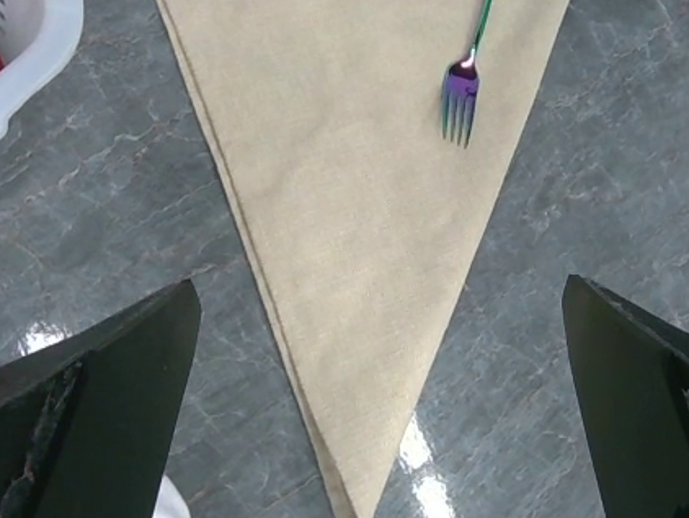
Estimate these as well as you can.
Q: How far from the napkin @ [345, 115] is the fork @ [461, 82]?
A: approx. 8.1cm
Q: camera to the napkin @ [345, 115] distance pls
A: approx. 38.1cm
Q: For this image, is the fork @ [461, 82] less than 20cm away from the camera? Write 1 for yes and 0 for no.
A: 0
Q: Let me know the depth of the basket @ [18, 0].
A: approx. 26.8cm
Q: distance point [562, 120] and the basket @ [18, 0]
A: approx. 32.8cm
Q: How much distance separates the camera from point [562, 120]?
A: approx. 42.7cm
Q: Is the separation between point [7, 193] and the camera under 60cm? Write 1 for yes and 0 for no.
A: 1
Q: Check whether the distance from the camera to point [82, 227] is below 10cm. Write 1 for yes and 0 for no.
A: 0
